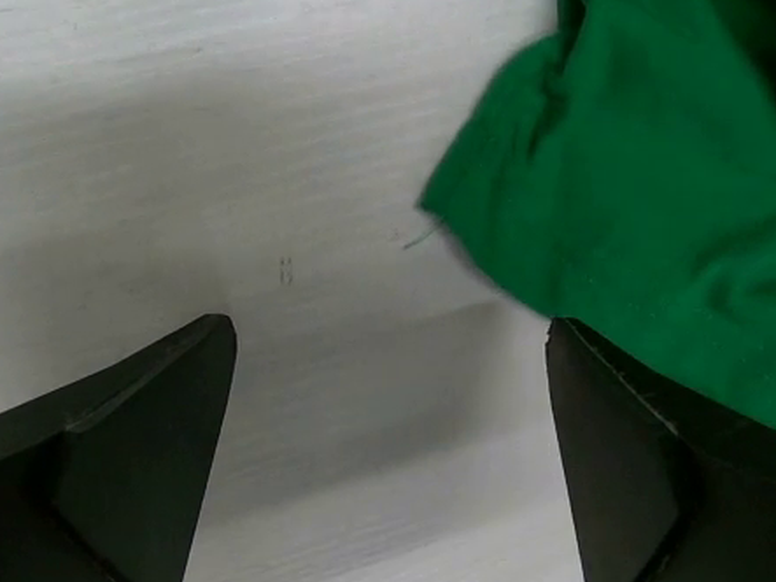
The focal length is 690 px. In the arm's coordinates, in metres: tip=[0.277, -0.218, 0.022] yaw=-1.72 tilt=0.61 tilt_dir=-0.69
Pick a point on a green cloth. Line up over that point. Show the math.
Green cloth: at (740, 142)
Spot straight below the gripper: (369, 307)
Offset right in the image ≈ 0.090 m
Offset up in the image ≈ 0.035 m
Image right, in the arm's axes = (cos(yaw), sin(yaw)) = (cos(-1.72), sin(-1.72)) = (-0.149, -0.989)
Image up, in the arm's axes = (-sin(yaw), cos(yaw)) = (0.989, -0.149)
Move = offset right × image right + offset up × image up = 0.090 × (-0.149, -0.989) + 0.035 × (0.989, -0.149) = (0.021, -0.094) m
Target = tip + move = (0.277, -0.218) + (0.021, -0.094) = (0.298, -0.312) m
Distance to move = √(0.021² + (-0.094)²) = 0.096 m
Lined up to begin with (within 0.02 m)? 0.096 ≥ 0.02, so no
